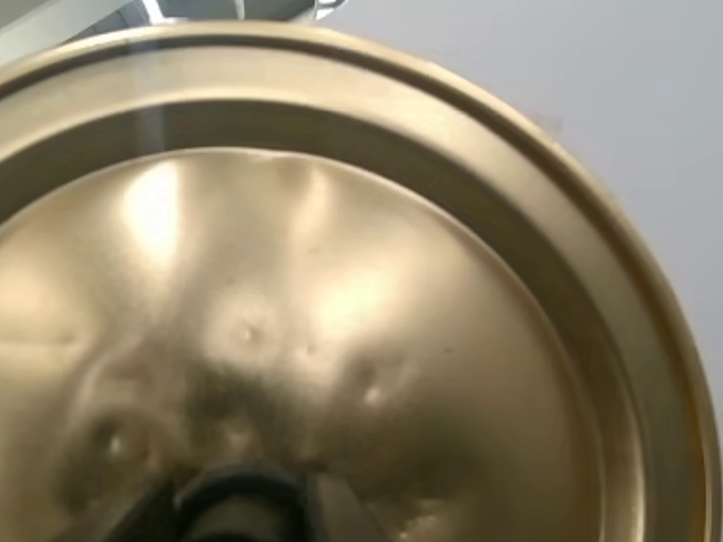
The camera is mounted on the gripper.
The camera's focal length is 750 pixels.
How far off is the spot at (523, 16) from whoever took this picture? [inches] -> 17.0 in, roughly.
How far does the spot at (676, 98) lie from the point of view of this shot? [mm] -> 418 mm from the camera.
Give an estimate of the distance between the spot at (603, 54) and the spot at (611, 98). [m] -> Straight line: 0.027 m.
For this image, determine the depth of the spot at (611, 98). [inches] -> I'd say 16.5 in.
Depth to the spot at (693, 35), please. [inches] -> The camera is 16.8 in from the spot at (693, 35).
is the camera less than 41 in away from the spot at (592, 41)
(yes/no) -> Yes.
